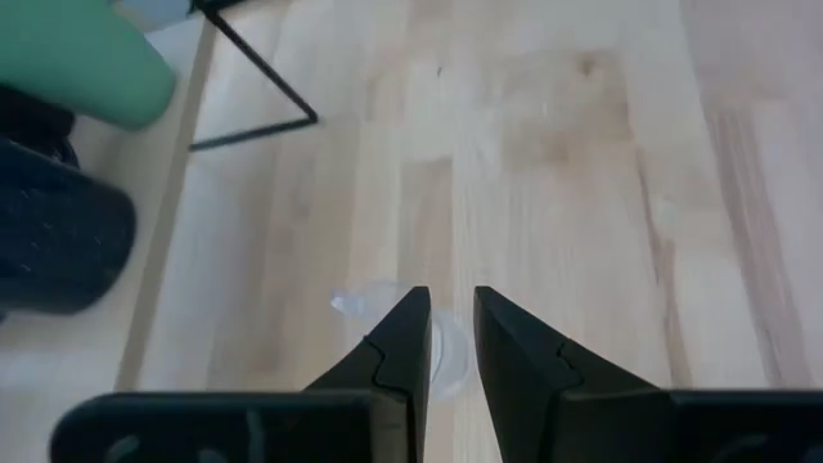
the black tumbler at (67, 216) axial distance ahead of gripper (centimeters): 11
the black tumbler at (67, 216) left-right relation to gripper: left
